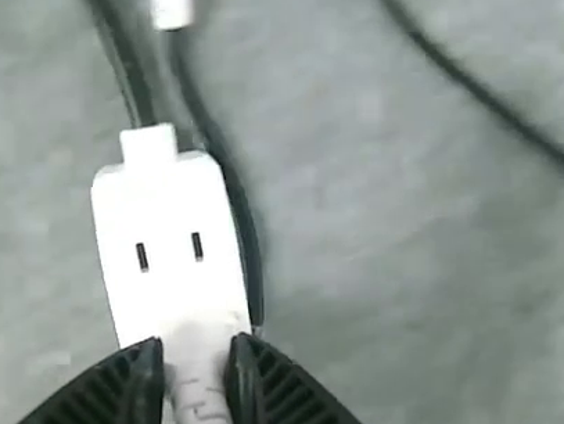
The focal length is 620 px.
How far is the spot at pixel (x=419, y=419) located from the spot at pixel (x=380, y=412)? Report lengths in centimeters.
approximately 1.2 centimeters
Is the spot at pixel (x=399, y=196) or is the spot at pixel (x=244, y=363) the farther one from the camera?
the spot at pixel (x=399, y=196)
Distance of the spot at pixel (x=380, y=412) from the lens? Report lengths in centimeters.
approximately 16.6 centimeters
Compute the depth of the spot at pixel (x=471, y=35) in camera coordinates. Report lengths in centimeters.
approximately 15.0 centimeters
